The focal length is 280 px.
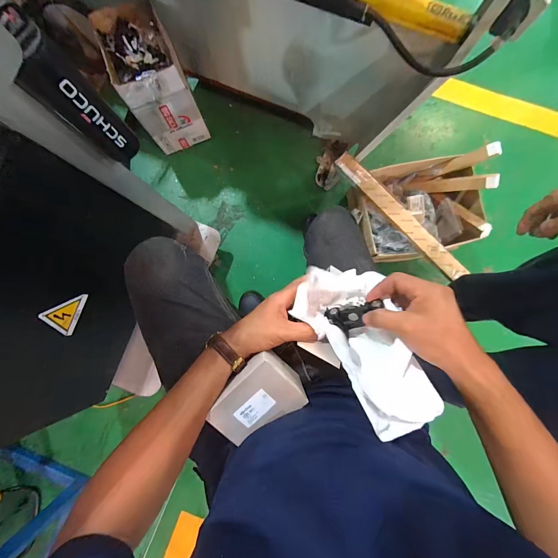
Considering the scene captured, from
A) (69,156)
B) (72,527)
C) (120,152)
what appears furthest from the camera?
(120,152)

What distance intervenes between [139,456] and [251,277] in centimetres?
86.6

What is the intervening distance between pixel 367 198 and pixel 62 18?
52.95 inches

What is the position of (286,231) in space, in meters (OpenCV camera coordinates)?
(0.030, -0.198, 1.158)

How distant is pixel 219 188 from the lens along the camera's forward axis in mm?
1199

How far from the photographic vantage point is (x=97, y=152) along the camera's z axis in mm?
543

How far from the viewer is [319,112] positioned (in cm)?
109.8

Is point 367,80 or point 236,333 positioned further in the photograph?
point 367,80

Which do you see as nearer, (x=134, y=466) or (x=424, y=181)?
(x=134, y=466)

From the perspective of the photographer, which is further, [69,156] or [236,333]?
[69,156]

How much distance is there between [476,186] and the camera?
965 millimetres

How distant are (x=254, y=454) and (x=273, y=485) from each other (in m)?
0.059

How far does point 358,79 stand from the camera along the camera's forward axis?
90.3cm

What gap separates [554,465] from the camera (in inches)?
10.55

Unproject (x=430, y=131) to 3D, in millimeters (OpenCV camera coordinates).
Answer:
(680, -663, 1234)

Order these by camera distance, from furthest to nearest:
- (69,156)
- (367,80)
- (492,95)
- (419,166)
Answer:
1. (492,95)
2. (419,166)
3. (367,80)
4. (69,156)

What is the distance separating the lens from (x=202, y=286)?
19.72 inches

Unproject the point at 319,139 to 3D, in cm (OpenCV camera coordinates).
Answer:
(17.7, -61.7, 121.3)

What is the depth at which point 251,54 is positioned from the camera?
3.056 ft

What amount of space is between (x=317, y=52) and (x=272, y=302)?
0.891 m

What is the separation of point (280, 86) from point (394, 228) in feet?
2.223

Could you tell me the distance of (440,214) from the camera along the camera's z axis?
1.073m

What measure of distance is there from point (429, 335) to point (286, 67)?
1031 mm
